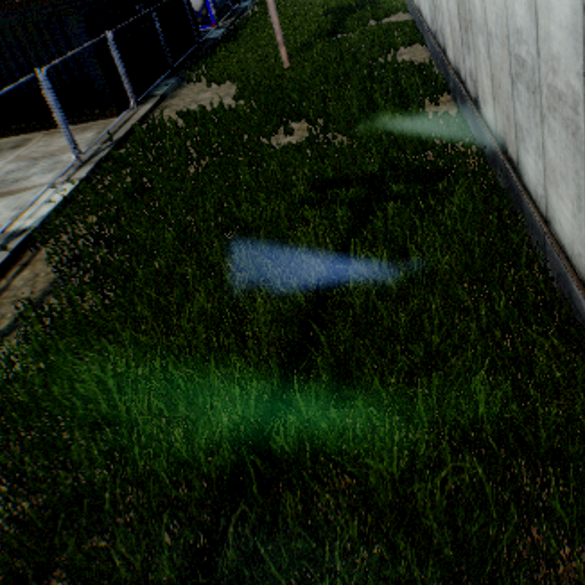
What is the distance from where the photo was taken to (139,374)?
6.40 metres

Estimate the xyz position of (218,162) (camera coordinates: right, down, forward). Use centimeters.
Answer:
(-144, -264, 1158)

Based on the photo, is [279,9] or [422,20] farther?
[279,9]

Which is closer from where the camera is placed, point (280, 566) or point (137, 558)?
point (280, 566)

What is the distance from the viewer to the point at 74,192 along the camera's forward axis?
11973 millimetres

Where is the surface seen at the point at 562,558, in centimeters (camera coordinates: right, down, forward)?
(191, 184, 417)

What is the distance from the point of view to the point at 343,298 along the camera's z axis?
6.61m

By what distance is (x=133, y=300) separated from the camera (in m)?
8.36

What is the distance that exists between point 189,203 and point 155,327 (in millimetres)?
3636

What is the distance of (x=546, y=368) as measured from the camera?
4921 millimetres

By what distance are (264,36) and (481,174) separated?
1543 centimetres

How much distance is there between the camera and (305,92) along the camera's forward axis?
1364 centimetres

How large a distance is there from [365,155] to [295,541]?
641cm

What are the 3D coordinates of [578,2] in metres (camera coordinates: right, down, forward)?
(2.05, -2.06, 3.57)

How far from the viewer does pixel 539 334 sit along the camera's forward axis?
5591mm

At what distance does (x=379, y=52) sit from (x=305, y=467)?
13951 mm

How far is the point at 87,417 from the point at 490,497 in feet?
13.6

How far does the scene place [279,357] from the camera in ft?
20.4

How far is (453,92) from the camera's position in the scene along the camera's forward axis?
11562 mm

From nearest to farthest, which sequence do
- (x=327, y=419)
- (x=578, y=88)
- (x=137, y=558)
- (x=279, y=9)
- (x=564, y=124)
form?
(x=578, y=88) < (x=564, y=124) < (x=137, y=558) < (x=327, y=419) < (x=279, y=9)

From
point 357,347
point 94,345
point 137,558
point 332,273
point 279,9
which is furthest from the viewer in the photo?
point 279,9

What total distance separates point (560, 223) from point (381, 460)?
2811 millimetres

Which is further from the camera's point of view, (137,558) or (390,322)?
(390,322)
